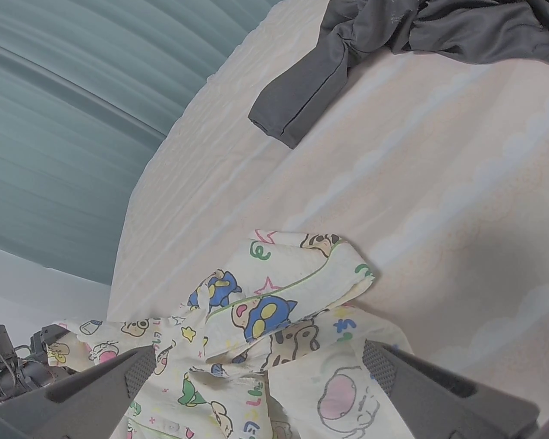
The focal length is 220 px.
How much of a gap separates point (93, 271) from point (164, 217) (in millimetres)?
1979

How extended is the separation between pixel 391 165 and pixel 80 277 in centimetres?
255.3

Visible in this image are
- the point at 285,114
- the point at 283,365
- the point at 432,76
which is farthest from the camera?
the point at 285,114

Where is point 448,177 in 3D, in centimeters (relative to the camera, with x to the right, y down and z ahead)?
(11.7, -3.0, 12.9)

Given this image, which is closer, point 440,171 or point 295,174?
point 440,171

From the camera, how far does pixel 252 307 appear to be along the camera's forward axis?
0.162m

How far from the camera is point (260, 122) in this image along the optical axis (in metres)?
0.284

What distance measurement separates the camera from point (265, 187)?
264 millimetres

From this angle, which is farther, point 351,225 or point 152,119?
point 152,119

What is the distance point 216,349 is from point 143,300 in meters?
0.345

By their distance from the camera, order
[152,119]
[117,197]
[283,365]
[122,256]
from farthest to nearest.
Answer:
1. [117,197]
2. [152,119]
3. [122,256]
4. [283,365]

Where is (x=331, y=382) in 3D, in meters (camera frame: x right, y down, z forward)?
(0.038, 0.101, 0.118)

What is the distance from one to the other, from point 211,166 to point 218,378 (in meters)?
0.355

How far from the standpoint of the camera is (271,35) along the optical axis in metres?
0.553

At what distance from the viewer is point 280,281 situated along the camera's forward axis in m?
0.177

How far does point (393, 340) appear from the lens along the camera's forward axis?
0.109 m

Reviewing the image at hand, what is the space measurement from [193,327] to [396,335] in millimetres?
210

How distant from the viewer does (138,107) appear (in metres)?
1.068

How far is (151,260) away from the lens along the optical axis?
1.478 feet

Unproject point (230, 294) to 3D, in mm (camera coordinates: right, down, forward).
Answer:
(-38, 65, 185)

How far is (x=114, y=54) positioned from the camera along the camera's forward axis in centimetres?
84.1

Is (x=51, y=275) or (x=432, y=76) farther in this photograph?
(x=51, y=275)

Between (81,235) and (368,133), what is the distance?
208.1cm
